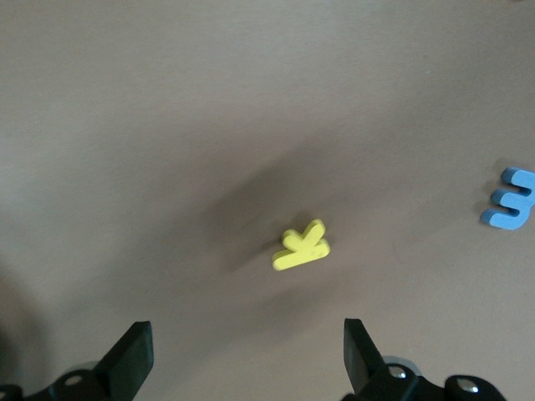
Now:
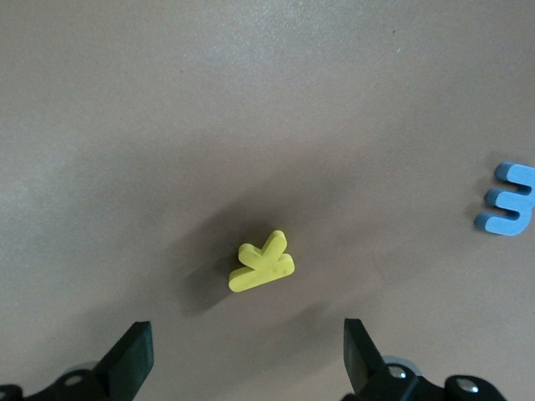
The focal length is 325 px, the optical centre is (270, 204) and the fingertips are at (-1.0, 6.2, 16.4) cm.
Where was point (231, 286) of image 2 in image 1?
[275, 264]
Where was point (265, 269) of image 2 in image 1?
[304, 251]
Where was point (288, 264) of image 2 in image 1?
[324, 248]
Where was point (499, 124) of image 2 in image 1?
[508, 135]
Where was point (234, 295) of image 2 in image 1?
[276, 271]
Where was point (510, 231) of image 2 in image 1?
[510, 226]
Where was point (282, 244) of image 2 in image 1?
[321, 231]
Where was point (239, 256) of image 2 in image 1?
[284, 241]
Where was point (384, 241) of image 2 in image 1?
[403, 230]
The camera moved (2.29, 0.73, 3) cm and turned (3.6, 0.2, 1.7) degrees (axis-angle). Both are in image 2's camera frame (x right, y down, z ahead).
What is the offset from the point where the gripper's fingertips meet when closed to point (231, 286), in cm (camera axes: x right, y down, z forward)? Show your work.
Match in image 1: (275, 264)
Lens distortion: small
With the camera's turn undone = (275, 264) rotated by (-3.6, -0.2, -1.7) degrees = (276, 285)
Disparity in x = 276 - 231 = 45 px
Pixels from centre = 276 - 270 = 6 px
Depth = (focal length * move right - pixels from centre * move ahead) / disparity = (325 * 2.29 - 6 * 3) / 45 = (744.25 - 18) / 45 = 726.25 / 45 = 16.1 cm
Right of the camera = (x - centre x) * depth / focal length = (231 - 270) * 16.1 / 325 = -1.9 cm
Down from the camera = (y - centre y) * depth / focal length = (286 - 204) * 16.1 / 325 = 4.1 cm
Offset = (right, down, depth) - fingertips = (-1.9, 4.1, 16.1) - (-1.0, 6.2, 16.4) = (-0.9, -2.1, -0.3) cm
Between the fingers? no
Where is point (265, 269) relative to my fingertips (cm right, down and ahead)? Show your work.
Match in image 1: (304, 251)
Lens distortion: small
With the camera's turn undone = (304, 251) rotated by (-3.6, -0.2, -1.7) degrees = (305, 271)
Disparity in x = 305 - 265 = 40 px
Pixels from centre = 305 - 270 = 35 px
Depth = (focal length * move right - pixels from centre * move ahead) / disparity = (325 * 2.29 - 35 * 3) / 40 = (744.25 - 105) / 40 = 639.25 / 40 = 16.0 cm
Right of the camera = (x - centre x) * depth / focal length = (265 - 270) * 16.0 / 325 = -0.2 cm
Down from the camera = (y - centre y) * depth / focal length = (269 - 204) * 16.0 / 325 = 3.2 cm
Offset = (right, down, depth) - fingertips = (-0.2, 3.2, 16.0) - (-1.0, 6.2, 16.4) = (0.8, -3.0, -0.4) cm
Between the fingers? no
